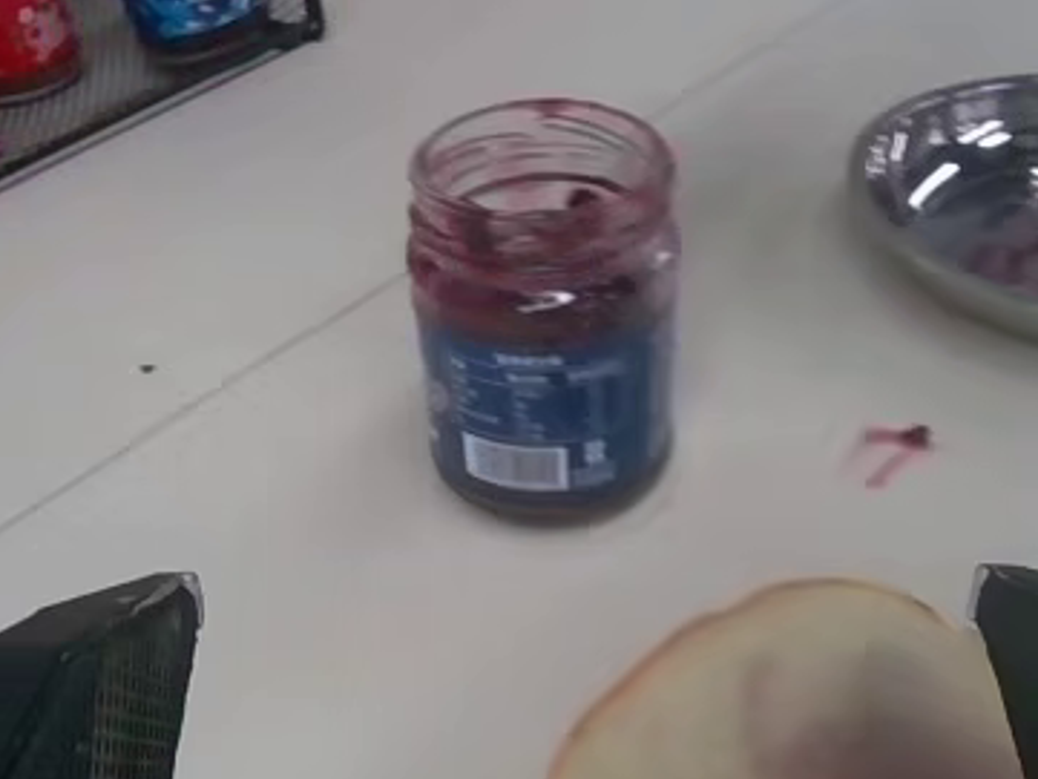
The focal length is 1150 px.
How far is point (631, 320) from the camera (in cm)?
23.6
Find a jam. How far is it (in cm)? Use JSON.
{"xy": [539, 217], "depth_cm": 22.5}
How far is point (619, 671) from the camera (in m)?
0.240
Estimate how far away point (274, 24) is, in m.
0.501
